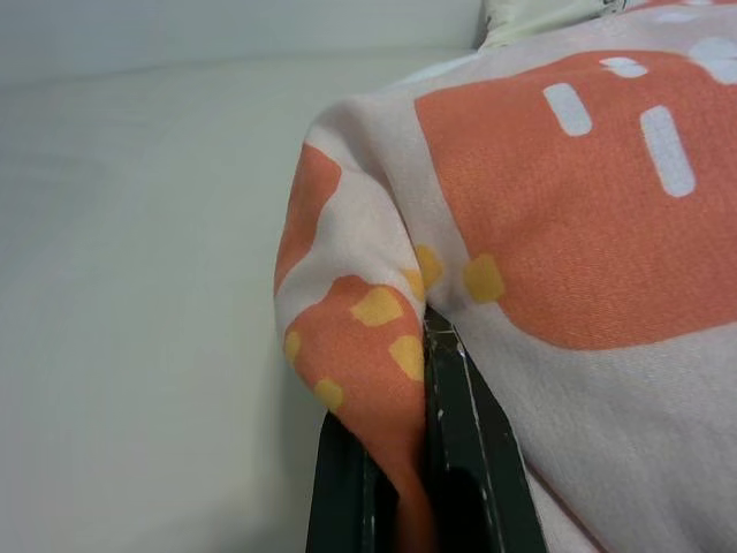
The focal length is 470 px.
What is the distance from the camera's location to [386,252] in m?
0.098

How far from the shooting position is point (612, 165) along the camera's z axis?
0.095m

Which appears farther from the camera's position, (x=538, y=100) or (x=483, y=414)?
(x=538, y=100)

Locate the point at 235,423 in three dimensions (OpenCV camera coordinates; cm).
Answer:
(-11.1, 11.9, 37.8)

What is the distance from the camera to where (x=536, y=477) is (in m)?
0.079

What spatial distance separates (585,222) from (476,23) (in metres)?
0.877

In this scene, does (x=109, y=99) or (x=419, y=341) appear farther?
(x=109, y=99)

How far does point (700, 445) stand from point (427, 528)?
0.046m

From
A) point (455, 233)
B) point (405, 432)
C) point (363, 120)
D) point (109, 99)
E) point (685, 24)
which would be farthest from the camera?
point (109, 99)

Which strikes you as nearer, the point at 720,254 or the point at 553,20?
the point at 720,254

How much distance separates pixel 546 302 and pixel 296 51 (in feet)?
2.976

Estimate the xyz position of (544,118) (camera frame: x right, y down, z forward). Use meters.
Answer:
(0.038, -0.035, 0.105)

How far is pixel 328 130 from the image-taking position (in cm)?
12.8

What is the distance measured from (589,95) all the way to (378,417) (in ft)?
0.283

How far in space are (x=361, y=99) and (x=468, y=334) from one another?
0.070 m

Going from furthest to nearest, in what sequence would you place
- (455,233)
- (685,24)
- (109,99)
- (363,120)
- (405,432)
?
(109,99), (685,24), (363,120), (455,233), (405,432)

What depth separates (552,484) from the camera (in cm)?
7.8

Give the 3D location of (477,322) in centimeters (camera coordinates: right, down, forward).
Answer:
(2.1, 0.9, 9.3)

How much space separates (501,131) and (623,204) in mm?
31

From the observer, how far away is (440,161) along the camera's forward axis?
106mm

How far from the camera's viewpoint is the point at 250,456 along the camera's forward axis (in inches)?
14.28

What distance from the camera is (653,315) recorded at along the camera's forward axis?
8.2cm

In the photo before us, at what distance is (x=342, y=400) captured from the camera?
70 millimetres
